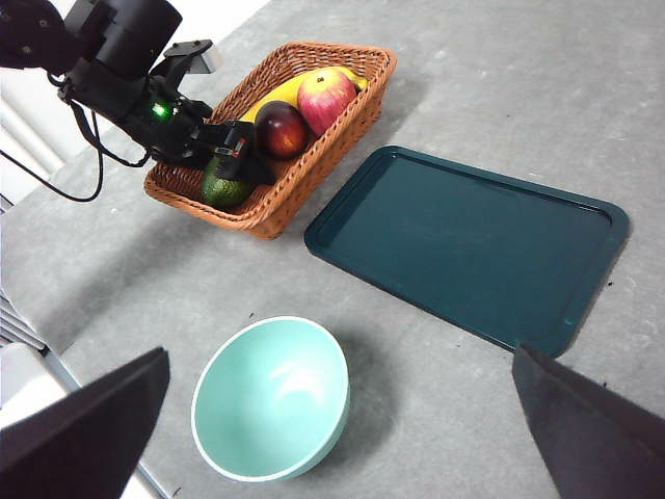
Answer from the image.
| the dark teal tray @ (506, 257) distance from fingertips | 32 centimeters |
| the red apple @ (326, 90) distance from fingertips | 45 centimeters |
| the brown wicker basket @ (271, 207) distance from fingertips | 33 centimeters |
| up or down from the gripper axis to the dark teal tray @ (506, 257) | down |
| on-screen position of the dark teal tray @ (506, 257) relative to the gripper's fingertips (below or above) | above |
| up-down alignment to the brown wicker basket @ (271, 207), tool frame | down: 5 centimeters |
